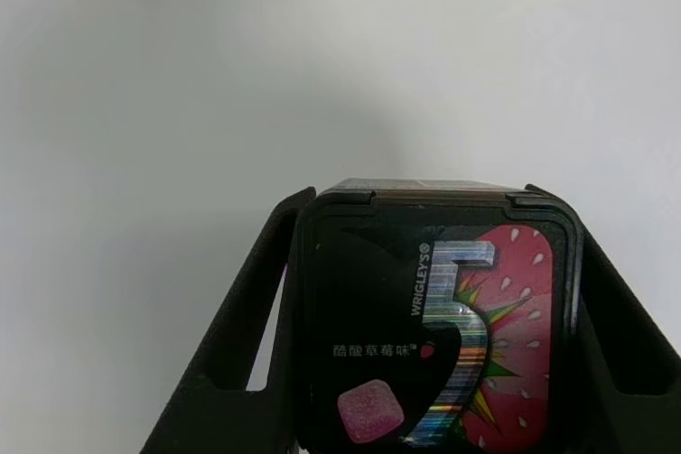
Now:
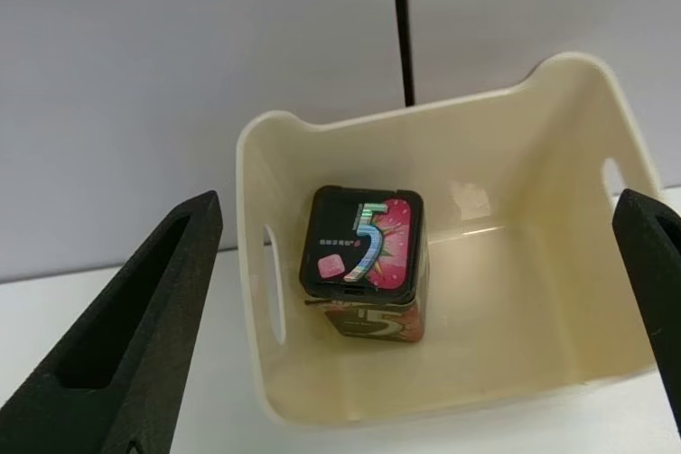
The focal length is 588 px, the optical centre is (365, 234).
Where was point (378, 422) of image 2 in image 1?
out of view
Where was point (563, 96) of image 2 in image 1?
out of view
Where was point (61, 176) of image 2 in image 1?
out of view
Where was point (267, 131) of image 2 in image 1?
out of view
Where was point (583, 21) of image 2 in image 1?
out of view
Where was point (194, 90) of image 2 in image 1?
out of view
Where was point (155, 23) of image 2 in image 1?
out of view
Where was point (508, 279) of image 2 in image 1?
out of view
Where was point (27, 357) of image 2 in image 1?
out of view
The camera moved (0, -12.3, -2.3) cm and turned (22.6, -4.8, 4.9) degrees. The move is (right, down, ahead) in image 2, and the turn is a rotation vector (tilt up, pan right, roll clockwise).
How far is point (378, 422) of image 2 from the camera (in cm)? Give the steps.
Same point in image 1: out of view, so can't triangulate
Depth by eye ≈ 26.0 cm
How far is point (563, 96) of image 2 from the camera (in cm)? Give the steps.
Same point in image 1: out of view, so can't triangulate
Depth by eye ≈ 20.2 cm
